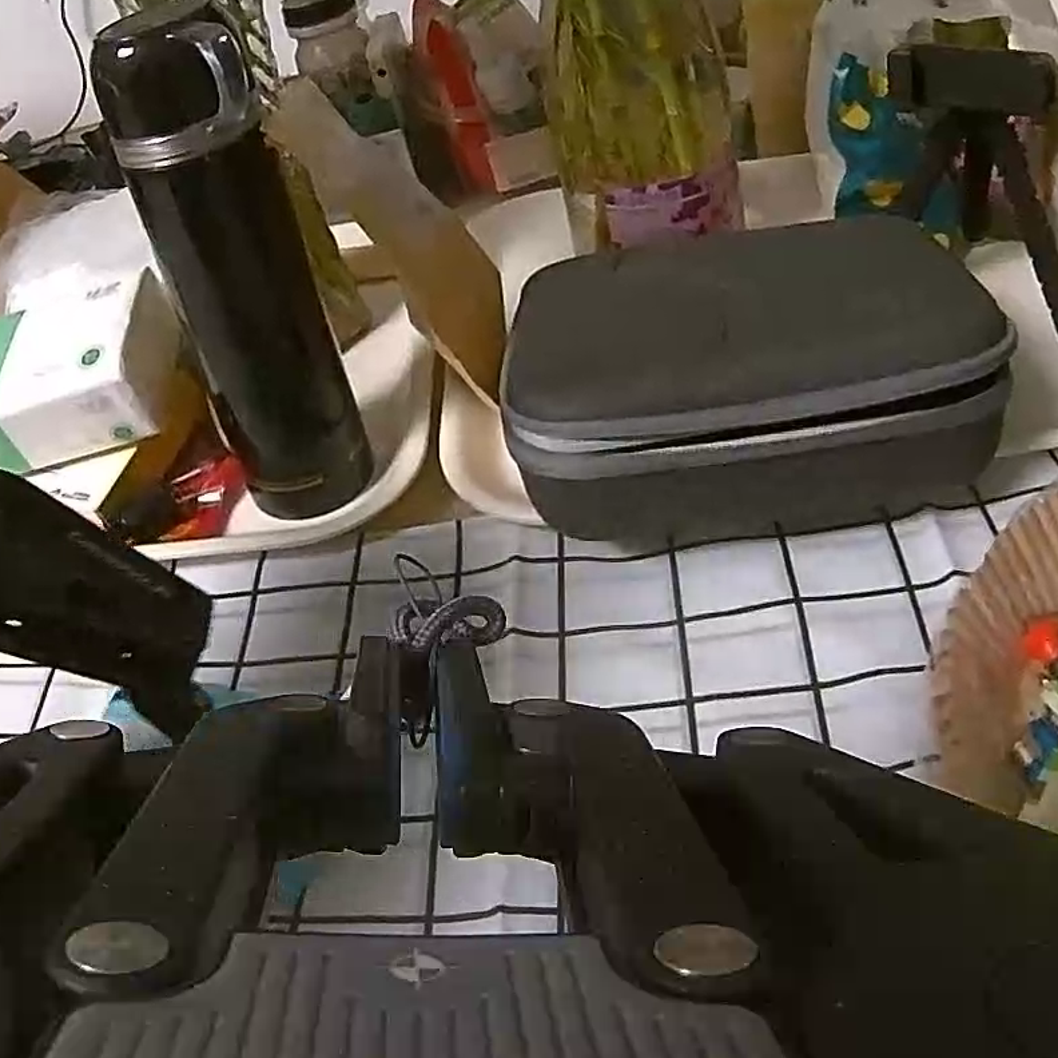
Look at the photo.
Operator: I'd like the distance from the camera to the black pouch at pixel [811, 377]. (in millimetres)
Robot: 343 millimetres.
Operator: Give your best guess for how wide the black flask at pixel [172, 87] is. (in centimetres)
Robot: 5.9 centimetres.
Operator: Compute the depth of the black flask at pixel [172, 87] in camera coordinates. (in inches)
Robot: 13.8 inches.
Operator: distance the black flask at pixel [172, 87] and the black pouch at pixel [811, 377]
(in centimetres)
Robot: 25.6 centimetres.
